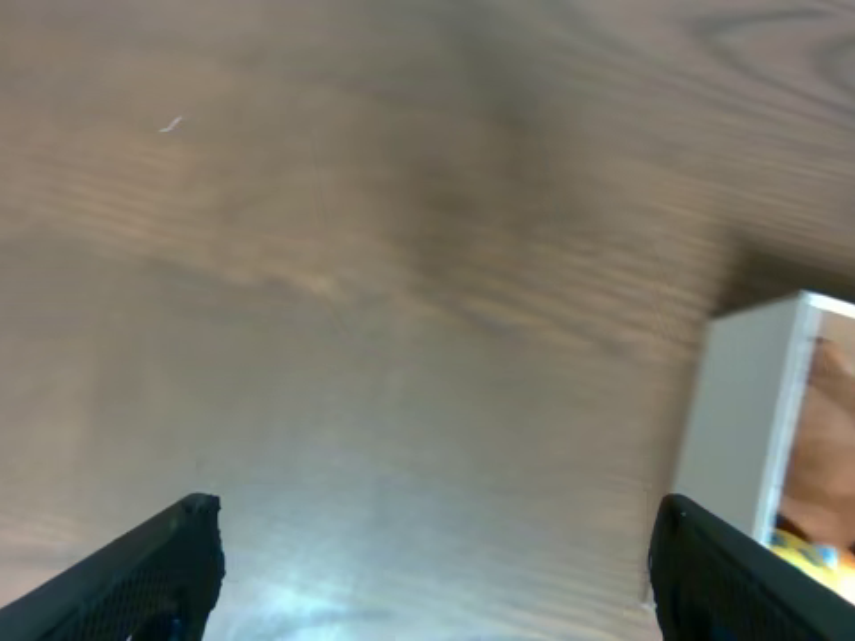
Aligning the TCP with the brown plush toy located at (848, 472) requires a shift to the right.
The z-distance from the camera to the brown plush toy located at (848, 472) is 28.6 centimeters.
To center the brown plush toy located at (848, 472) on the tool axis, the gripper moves 21.0 centimeters to the right and 12.2 centimeters down.
